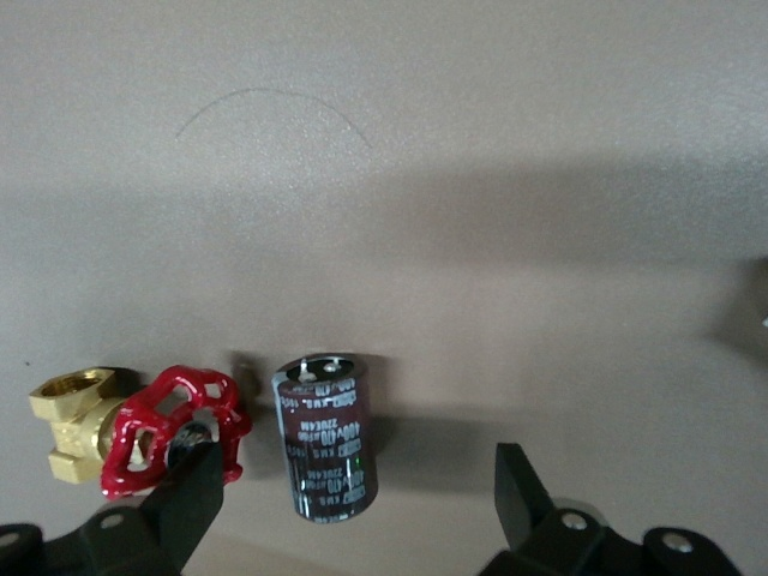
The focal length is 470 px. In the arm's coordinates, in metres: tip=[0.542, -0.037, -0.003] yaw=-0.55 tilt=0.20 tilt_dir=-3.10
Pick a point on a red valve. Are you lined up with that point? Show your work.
Red valve: at (211, 390)
Going straight down, the gripper lands at: (358, 468)
Gap right in the image ≈ -0.050 m
Gap up in the image ≈ 0.030 m
Image right, in the arm's axes = (cos(yaw), sin(yaw)) = (cos(-0.55), sin(-0.55)) = (0.853, -0.523)
Image up, in the arm's axes = (-sin(yaw), cos(yaw)) = (0.523, 0.853)
Move = gap right × image right + gap up × image up = -0.050 × (0.853, -0.523) + 0.030 × (0.523, 0.853) = (-0.027, 0.052) m
Goal = tip + move = (0.542, -0.037) + (-0.027, 0.052) = (0.515, 0.015) m
Length of the move = √((-0.027)² + 0.052²) = 0.059 m
Lined up (within 0.02 m)? 0.059 ≥ 0.02, so no
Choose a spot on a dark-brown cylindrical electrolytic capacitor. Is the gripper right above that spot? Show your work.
Dark-brown cylindrical electrolytic capacitor: at (321, 389)
Going straight down, the gripper lands at: (358, 468)
Gap right in the image ≈ -0.006 m
Gap up in the image ≈ 0.040 m
Image right, in the arm's axes = (cos(yaw), sin(yaw)) = (cos(-0.55), sin(-0.55)) = (0.853, -0.523)
Image up, in the arm's axes = (-sin(yaw), cos(yaw)) = (0.523, 0.853)
Move = gap right × image right + gap up × image up = -0.006 × (0.853, -0.523) + 0.040 × (0.523, 0.853) = (0.016, 0.037) m
Goal = tip + move = (0.542, -0.037) + (0.016, 0.037) = (0.558, 0.000) m
Length of the move = √(0.016² + 0.037²) = 0.040 m
Lined up (within 0.02 m)? 0.040 ≥ 0.02, so no
